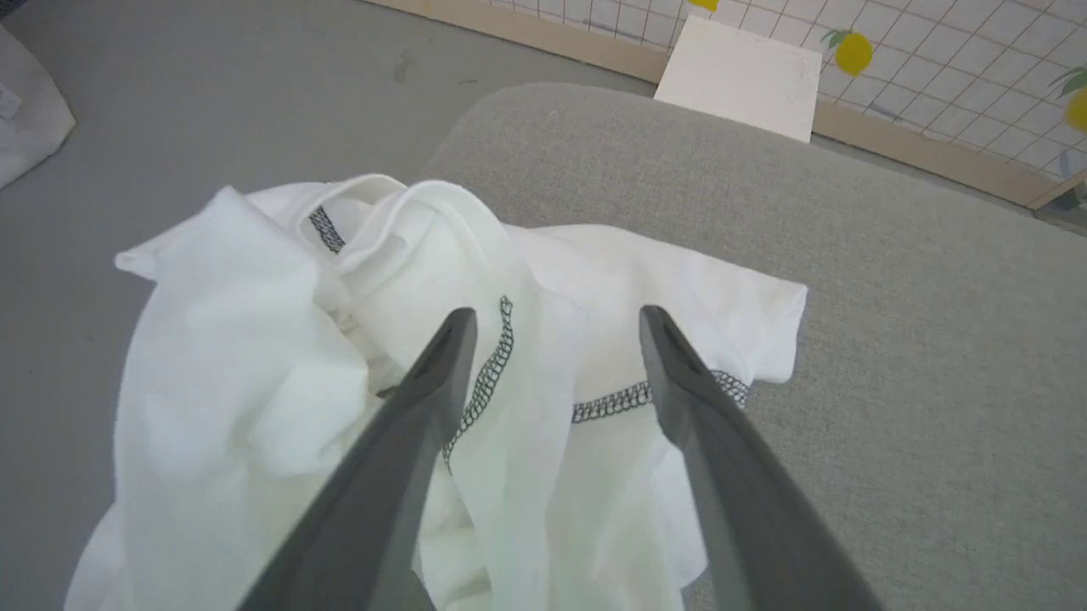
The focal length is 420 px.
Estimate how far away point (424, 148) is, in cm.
79.6
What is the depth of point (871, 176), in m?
0.285
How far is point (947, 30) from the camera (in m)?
0.529
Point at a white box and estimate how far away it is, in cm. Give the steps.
Position in the image: (738, 76)
Endpoints: (671, 56), (816, 97)
Span in pixels = √((816 - 671)² + (97 - 56)²) = 151 px
True span ≈ 23.1 cm
Depth = focal length × true span / span in pixels = 420 × 23.1 / 151 = 64.3 cm
